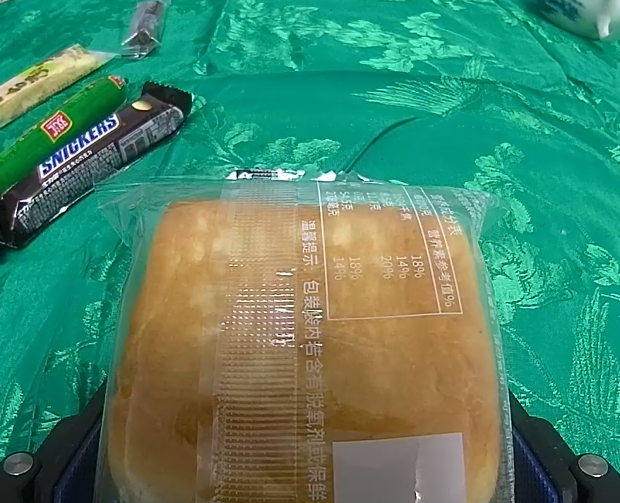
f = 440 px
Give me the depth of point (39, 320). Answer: Maybe 12.9 cm.
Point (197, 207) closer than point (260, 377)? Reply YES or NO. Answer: NO
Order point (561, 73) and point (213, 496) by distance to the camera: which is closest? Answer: Point (213, 496) is nearer.
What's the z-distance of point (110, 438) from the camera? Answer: Estimated at 7.2 cm.
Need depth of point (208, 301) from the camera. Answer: It's roughly 8.6 cm from the lens.
